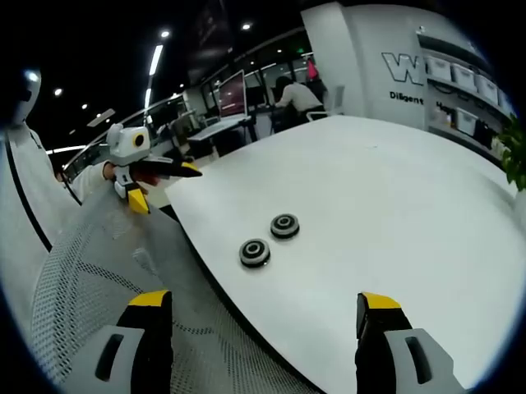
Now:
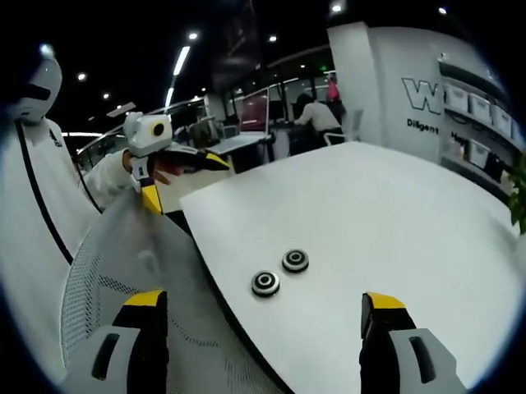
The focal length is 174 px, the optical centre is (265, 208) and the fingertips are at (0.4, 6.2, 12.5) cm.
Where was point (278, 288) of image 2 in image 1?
[268, 256]
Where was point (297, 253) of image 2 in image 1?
[285, 217]
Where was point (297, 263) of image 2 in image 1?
[286, 228]
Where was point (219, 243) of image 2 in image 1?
[206, 222]
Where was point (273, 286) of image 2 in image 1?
[262, 254]
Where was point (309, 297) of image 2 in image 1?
[303, 262]
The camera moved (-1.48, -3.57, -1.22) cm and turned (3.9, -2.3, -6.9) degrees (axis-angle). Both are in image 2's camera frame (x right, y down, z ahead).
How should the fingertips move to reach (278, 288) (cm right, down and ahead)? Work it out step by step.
Match in image 1: (268, 256)
Lens distortion: too large to triangulate
Depth ≈ 23.9 cm
Right of the camera ≈ 1.9 cm
Down from the camera ≈ 11.9 cm
From the fingertips = (right, down, depth) - fingertips = (1.9, 11.9, 23.9) - (0.4, 6.2, 12.5) = (1.5, 5.7, 11.4) cm
Between the fingers? no
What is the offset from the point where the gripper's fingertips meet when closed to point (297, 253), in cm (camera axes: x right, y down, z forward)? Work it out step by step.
Match in image 1: (285, 217)
Lens distortion: small
Corrected for the turn = (285, 217) rotated by (-3.9, 2.3, 6.9) degrees = (290, 232)
Parallax in y = 232 - 253 = -21 px
Pixels from centre = 232 - 208 = 24 px
Depth = (focal length × move down - pixels from centre × move ahead) / parallax = (174 × (-3.57) - 24 × (-1.22)) / (-21) = (-621.18 - (-29.28)) / (-21) = -591.9 / (-21) = 28.2 cm
Right of the camera ≈ 5.3 cm
Down from the camera ≈ 7.5 cm
From the fingertips = (right, down, depth) - fingertips = (5.3, 7.5, 28.2) - (0.4, 6.2, 12.5) = (4.9, 1.3, 15.7) cm
Between the fingers? no
